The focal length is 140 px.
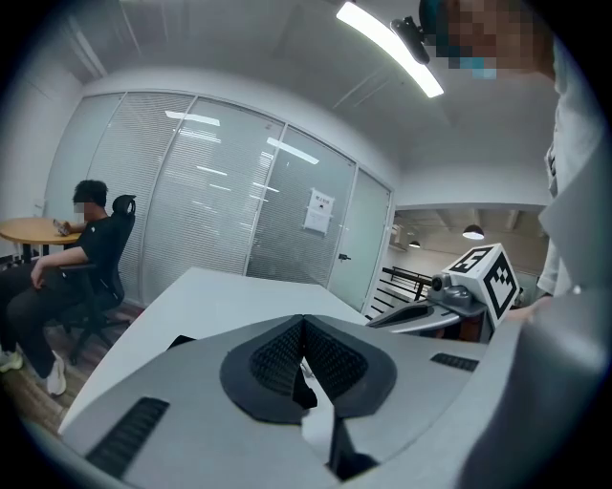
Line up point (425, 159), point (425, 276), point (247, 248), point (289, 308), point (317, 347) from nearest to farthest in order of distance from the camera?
1. point (317, 347)
2. point (289, 308)
3. point (247, 248)
4. point (425, 159)
5. point (425, 276)

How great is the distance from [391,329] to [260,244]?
143.3 cm

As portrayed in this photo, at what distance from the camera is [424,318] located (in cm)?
11.5

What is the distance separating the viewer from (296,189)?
154.2 centimetres

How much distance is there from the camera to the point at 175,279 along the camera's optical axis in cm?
110.3

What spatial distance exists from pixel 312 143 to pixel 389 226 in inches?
71.56

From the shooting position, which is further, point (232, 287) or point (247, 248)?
point (247, 248)

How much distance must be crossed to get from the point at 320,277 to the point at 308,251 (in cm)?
39.3

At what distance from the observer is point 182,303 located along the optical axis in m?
0.431

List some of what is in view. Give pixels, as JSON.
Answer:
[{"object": "bag", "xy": [181, 339]}]

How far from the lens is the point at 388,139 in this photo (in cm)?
217.6

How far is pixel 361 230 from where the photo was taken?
206.5cm

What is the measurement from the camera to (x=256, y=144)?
1.297 m

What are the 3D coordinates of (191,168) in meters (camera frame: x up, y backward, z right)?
(0.726, -1.067, -1.080)

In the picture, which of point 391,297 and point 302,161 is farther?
point 391,297

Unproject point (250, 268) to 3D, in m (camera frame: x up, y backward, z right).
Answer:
(-0.244, -1.419, -0.573)

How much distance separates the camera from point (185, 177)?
1050 millimetres

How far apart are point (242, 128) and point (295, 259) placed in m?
1.548
